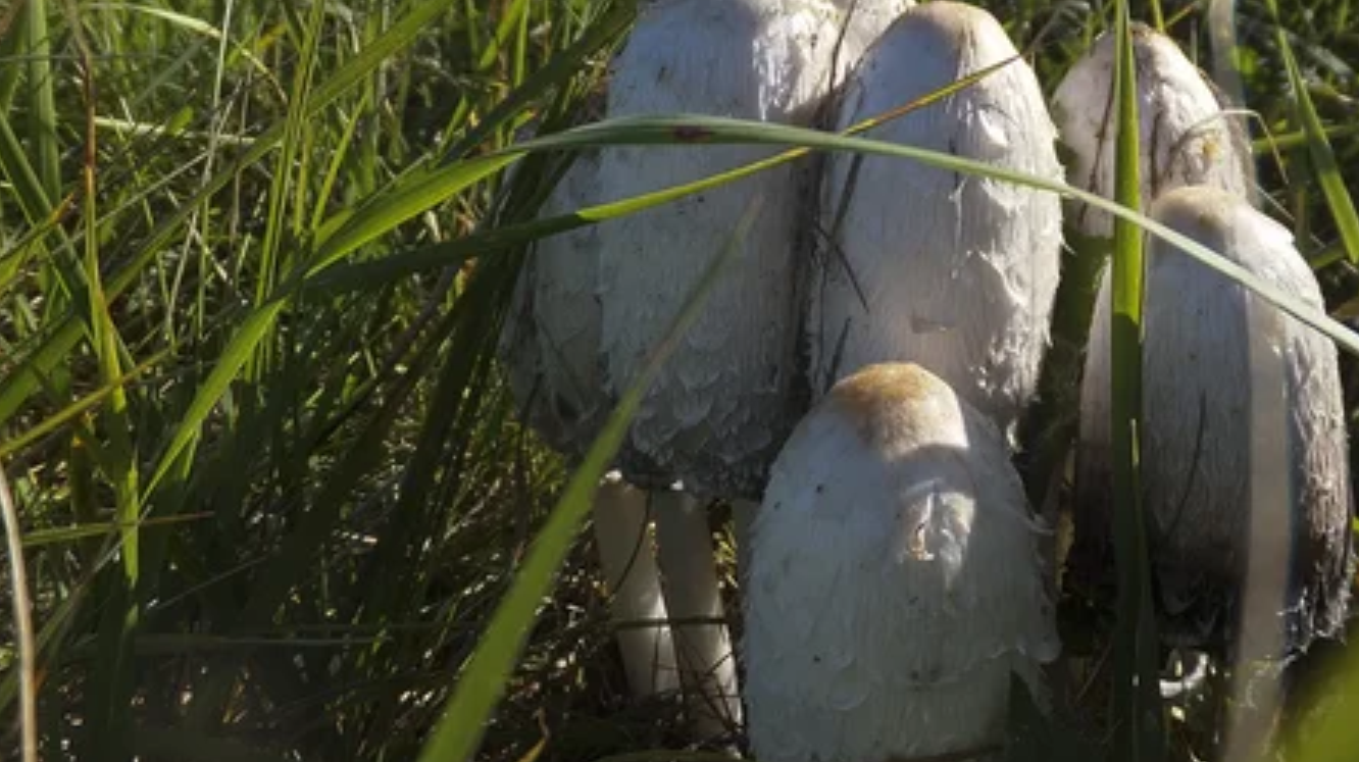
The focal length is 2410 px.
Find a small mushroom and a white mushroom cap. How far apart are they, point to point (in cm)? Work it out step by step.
Small mushroom: at (1231, 439), depth ≈ 41.0 cm
White mushroom cap: at (665, 252), depth ≈ 43.5 cm
Gap in the image plane ≈ 10.3 cm
Depth gap = 43.5 - 41.0 = 2.5 cm
Straight-line distance = sqrt(gap in the image plane^2 + depth gap^2) = sqrt(10.3^2 + 2.5^2) = 10.6 cm
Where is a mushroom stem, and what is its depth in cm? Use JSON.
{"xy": [696, 613], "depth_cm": 48.7}
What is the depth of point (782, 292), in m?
0.44
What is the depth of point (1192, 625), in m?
0.41
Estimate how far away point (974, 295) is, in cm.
42.5
